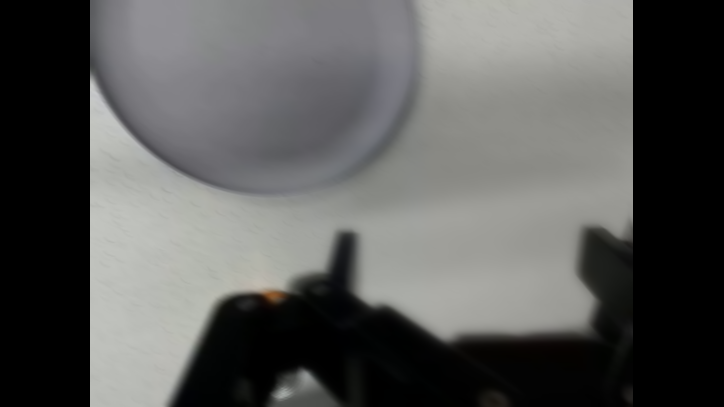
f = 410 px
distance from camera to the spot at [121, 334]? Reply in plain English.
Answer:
Maybe 471 millimeters.
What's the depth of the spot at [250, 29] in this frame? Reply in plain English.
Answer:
Depth: 352 millimeters.
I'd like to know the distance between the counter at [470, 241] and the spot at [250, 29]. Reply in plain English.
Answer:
It's about 341 millimeters.
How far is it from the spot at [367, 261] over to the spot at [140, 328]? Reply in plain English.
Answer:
Roughly 257 millimeters in a straight line.
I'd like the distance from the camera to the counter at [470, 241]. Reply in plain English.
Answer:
Close to 513 millimeters.
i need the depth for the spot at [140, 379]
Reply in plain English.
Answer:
505 millimeters or so.
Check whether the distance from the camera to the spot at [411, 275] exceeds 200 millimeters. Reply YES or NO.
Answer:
YES
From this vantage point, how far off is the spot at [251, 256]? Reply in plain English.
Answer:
Roughly 459 millimeters.
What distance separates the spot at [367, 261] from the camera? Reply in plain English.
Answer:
It's roughly 495 millimeters from the lens.
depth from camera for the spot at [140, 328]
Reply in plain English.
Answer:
Looks like 473 millimeters.
